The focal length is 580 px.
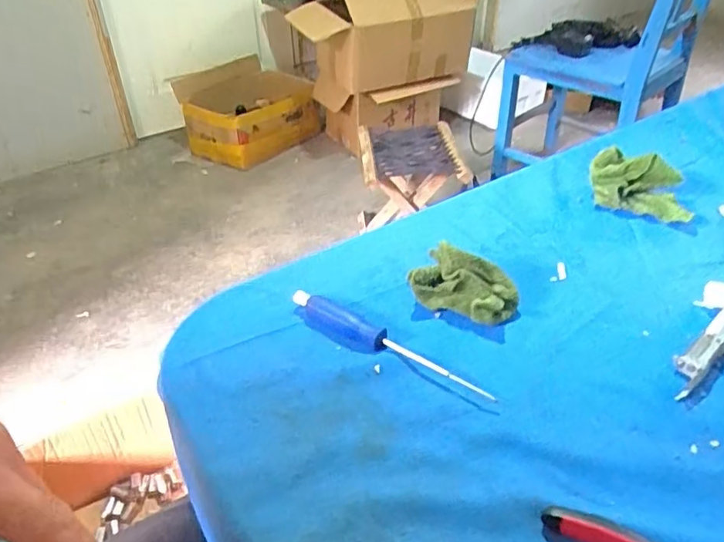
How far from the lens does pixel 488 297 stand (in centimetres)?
48.1

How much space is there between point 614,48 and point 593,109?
0.663m

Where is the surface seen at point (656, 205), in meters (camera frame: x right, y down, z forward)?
(0.314, -0.070, 0.616)

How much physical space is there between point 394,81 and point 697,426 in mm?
1786

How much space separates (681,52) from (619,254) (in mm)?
1456

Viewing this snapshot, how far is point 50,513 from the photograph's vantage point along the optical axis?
0.234 m

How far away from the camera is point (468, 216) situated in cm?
63.0

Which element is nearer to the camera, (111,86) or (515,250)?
(515,250)

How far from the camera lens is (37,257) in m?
1.710

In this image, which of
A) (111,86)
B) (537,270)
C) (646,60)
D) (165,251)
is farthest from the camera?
(111,86)

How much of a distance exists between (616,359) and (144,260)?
4.907ft

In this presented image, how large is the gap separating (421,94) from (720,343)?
1.821 metres

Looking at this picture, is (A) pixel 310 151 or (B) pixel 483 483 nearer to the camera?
(B) pixel 483 483

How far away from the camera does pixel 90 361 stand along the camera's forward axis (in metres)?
1.353

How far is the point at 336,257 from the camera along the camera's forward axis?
56.4cm

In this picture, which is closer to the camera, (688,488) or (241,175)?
(688,488)

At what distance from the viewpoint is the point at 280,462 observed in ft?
1.250

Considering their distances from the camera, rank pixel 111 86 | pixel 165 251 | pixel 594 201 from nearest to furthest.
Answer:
pixel 594 201 < pixel 165 251 < pixel 111 86

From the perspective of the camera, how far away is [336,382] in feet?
1.438

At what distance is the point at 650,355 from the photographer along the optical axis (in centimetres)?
45.4

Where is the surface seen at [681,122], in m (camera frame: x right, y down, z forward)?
(0.446, -0.208, 0.807)

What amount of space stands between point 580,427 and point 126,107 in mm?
2191

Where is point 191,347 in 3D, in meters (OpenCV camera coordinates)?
(-0.141, 0.063, 0.472)
